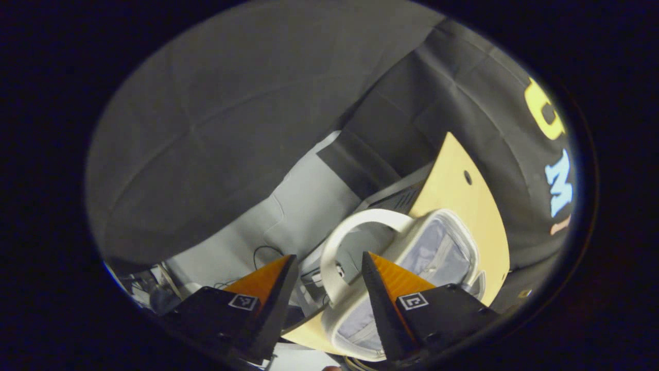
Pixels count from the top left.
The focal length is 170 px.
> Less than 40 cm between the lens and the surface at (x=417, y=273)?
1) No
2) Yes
2) Yes
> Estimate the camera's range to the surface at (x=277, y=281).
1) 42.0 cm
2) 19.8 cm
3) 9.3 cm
3) 9.3 cm
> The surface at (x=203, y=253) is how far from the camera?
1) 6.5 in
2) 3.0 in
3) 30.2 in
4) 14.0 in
3) 30.2 in
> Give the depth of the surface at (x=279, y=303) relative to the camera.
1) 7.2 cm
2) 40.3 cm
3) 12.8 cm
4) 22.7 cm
1) 7.2 cm
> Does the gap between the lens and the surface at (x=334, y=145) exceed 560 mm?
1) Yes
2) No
1) Yes
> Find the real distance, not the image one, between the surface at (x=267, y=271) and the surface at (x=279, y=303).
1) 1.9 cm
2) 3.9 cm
2) 3.9 cm
